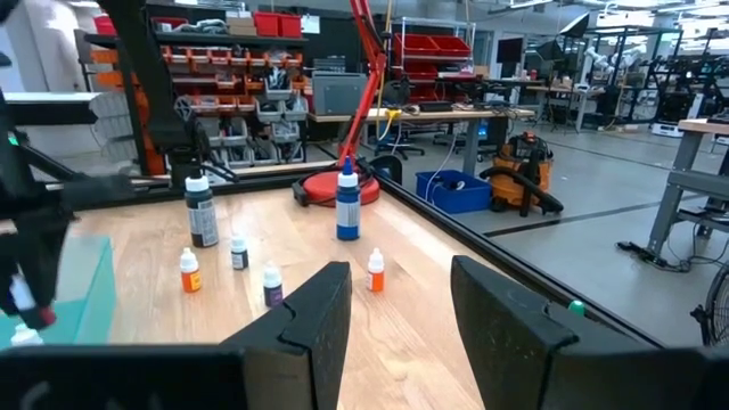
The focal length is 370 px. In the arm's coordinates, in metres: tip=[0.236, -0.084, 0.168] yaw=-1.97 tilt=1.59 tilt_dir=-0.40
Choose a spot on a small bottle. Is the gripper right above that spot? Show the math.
Small bottle: at (188, 261)
Spot straight below the gripper: below the picture
Gap right in the picture ≈ -0.203 m
Gap up in the picture ≈ 0.262 m
Picture right, in the arm's axes = (cos(yaw), sin(yaw)) = (cos(-1.97), sin(-1.97)) = (-0.389, -0.921)
Picture up, in the arm's axes = (-sin(yaw), cos(yaw)) = (0.921, -0.389)
Move = gap right · picture right + gap up · picture up = -0.203 · (-0.389, -0.921) + 0.262 · (0.921, -0.389) = (0.320, 0.085) m
Goal = tip + move = (0.236, -0.084) + (0.320, 0.085) = (0.556, 0.001) m
Distance to move = √(0.320² + 0.085²) = 0.331 m
Lined up (within 0.02 m)? 0.331 ≥ 0.02, so no
